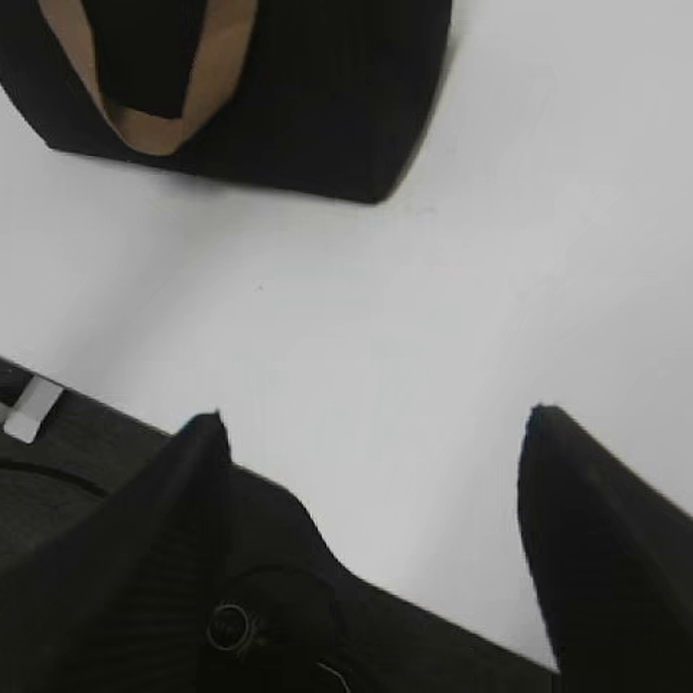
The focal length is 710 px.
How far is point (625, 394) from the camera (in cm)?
36.2
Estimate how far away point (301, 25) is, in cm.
34.7
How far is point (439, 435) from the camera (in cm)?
36.5
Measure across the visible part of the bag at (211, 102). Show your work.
Physical size ≈ 26.6 cm
Edge pixels: (12, 102), (436, 102)
Size in pixels = 436 - 12 = 424 px
